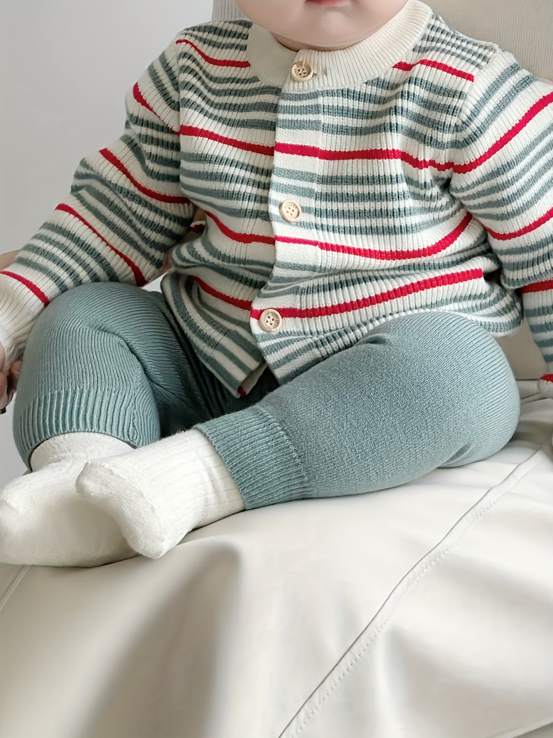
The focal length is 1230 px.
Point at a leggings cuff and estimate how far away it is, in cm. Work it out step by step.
Position in the image: (257, 457)
Edge pixels: (222, 415), (294, 498)
Span in the image = √((294 - 222)² + (498 - 415)²) = 110 px
True span ≈ 6.0 cm
Distance = focal length × true span / span in the image = 1230 × 6.0 / 110 = 67.1 cm
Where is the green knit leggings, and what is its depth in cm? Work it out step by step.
Position in the image: (271, 426)
Edge pixels: (20, 375), (514, 419)
Span in the image = √((514 - 20)² + (419 - 375)²) = 496 px
True span ≈ 29.1 cm
Distance = focal length × true span / span in the image = 1230 × 29.1 / 496 = 72.2 cm
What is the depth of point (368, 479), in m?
0.680
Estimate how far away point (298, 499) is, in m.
0.682
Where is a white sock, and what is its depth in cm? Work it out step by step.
Position in the image: (163, 490)
Edge pixels: (77, 493), (234, 482)
Span in the image = √((234 - 77)² + (493 - 482)²) = 157 px
True span ≈ 8.2 cm
Distance = focal length × true span / span in the image = 1230 × 8.2 / 157 = 64.2 cm
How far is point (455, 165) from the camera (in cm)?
79.6
